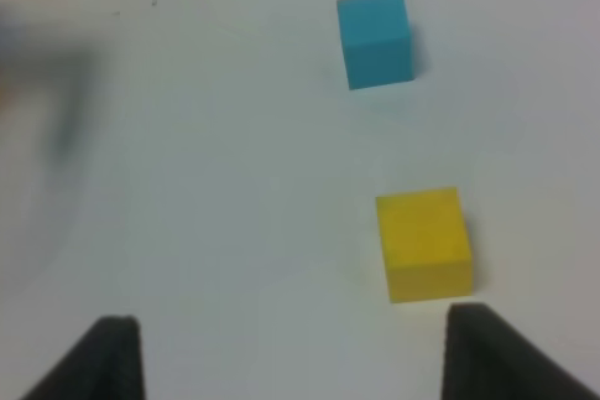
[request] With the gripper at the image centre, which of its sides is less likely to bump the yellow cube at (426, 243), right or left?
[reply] left
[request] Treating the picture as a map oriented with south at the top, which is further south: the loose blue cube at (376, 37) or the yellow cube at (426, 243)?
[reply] the loose blue cube
